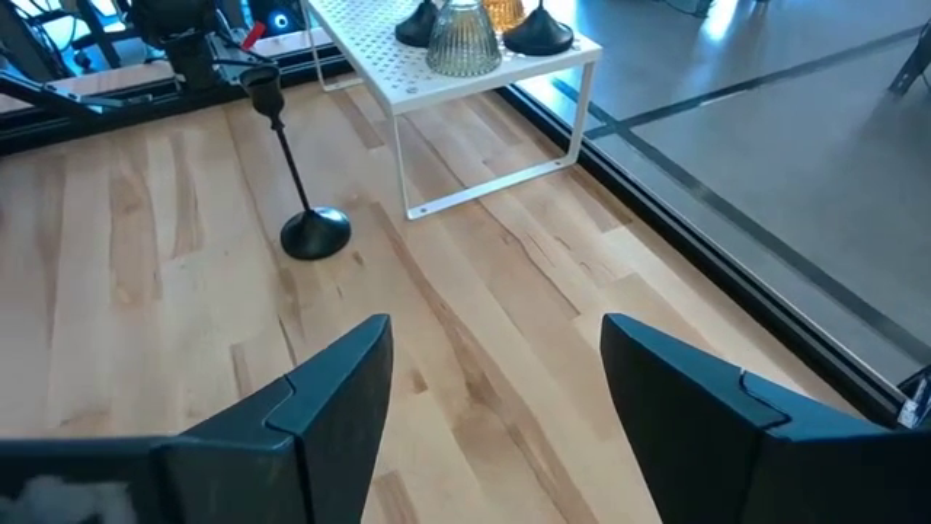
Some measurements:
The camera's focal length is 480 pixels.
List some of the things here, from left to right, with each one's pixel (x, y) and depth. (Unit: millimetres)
1. black candlestick holder: [313, 233]; 456 mm
2. white metal shelf rack: [397, 76]; 414 mm
3. clear ribbed glass cup: [463, 40]; 411 mm
4. black candlestick holder: [540, 34]; 436 mm

